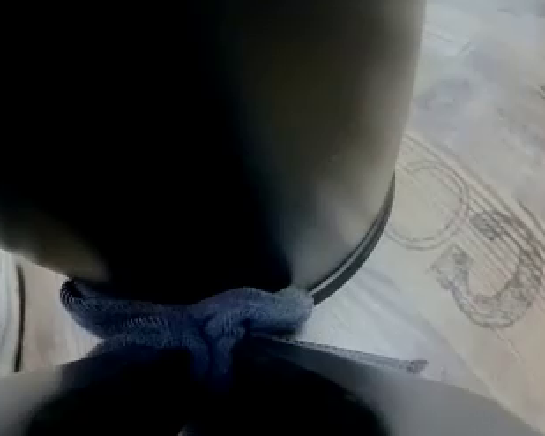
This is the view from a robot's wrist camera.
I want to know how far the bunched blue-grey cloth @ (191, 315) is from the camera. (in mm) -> about 98 millimeters
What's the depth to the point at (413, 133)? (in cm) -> about 17.9 centimeters
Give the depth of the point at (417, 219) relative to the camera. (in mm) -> about 153 millimeters
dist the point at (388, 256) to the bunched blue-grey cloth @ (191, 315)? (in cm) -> about 10.8 centimeters
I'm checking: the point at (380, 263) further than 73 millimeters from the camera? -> yes
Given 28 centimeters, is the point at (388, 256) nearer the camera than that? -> yes
